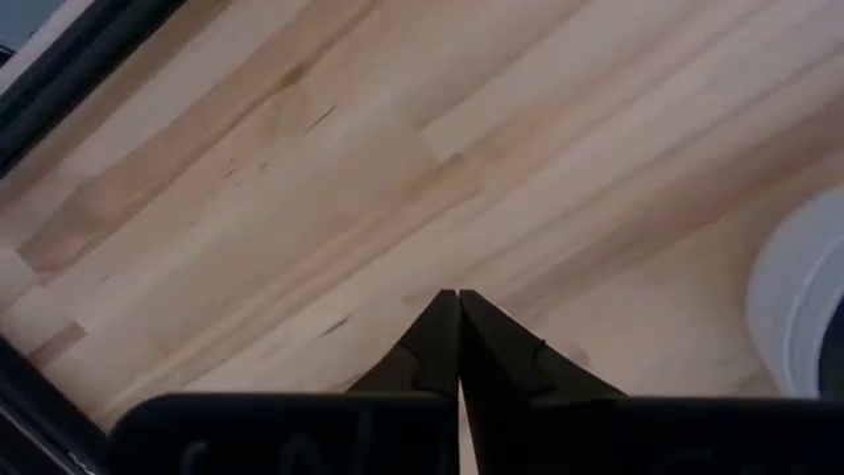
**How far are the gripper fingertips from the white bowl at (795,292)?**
0.180 m.

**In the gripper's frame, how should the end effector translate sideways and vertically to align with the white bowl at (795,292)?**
Right 0.159 m / down 0.032 m.

